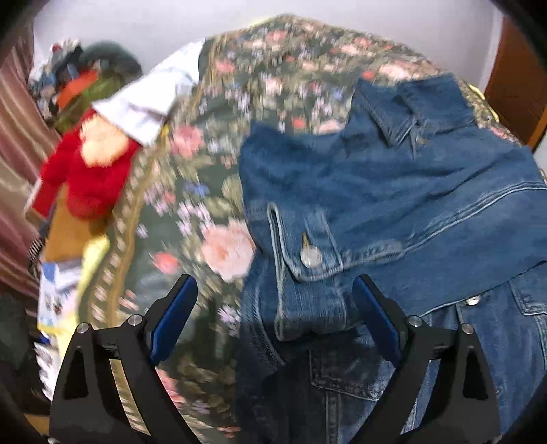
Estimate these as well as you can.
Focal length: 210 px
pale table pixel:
Not visible.
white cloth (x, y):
(150, 102)
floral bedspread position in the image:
(212, 178)
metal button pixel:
(311, 256)
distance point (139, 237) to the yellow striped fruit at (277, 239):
Not found.
